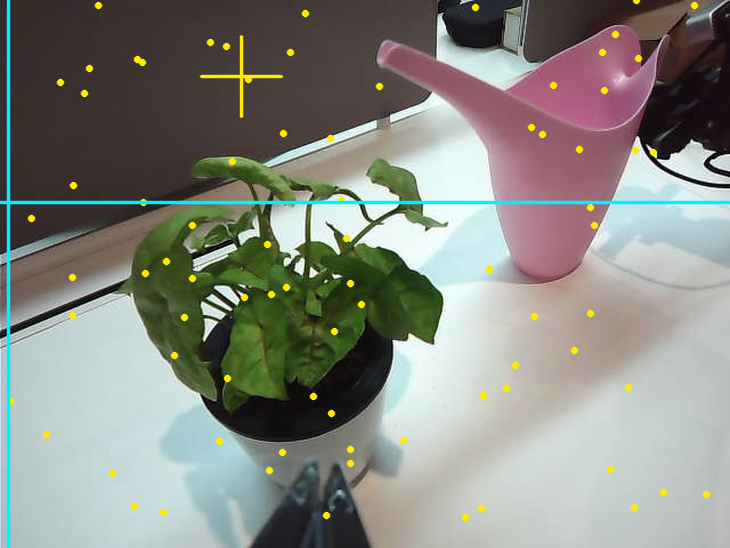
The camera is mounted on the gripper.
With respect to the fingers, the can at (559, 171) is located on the right.
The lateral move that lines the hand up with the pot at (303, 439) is 0.035 meters to the left.
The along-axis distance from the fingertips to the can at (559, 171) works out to 0.352 meters.
